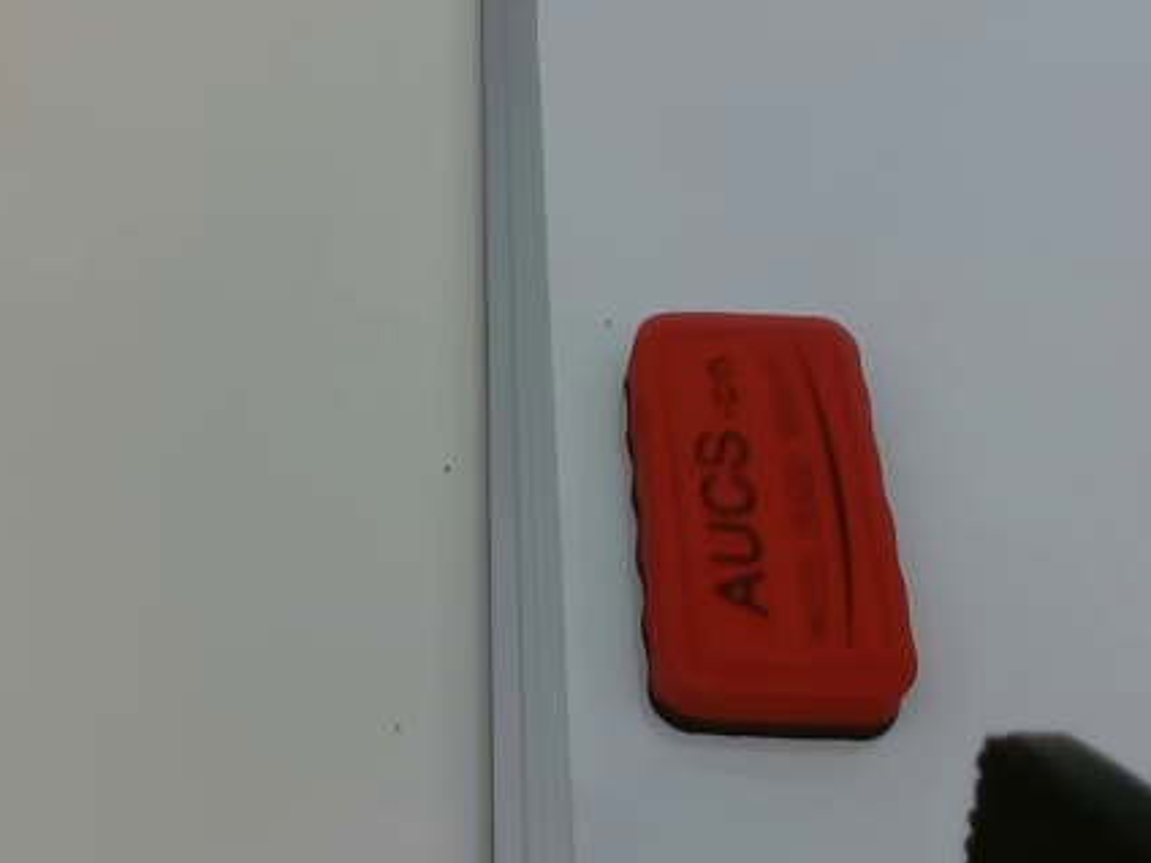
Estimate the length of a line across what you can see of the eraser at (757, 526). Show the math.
Physical size: about 5.9 cm
Endpoints: (638, 535), (892, 516)
Apparent size = sqrt((892 - 638)^2 + (535 - 516)^2) = 255 px
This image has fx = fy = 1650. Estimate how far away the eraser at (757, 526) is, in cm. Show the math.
Depth = focal length * physical size / apparent size = 1650 * 5.9 / 255 = 38.2 cm
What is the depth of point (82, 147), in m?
0.49
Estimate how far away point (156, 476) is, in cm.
41.6
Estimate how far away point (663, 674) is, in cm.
37.0
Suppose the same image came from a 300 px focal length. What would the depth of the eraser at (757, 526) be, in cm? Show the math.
Depth = focal length * physical size / apparent size = 300 * 5.9 / 255 = 6.9 cm
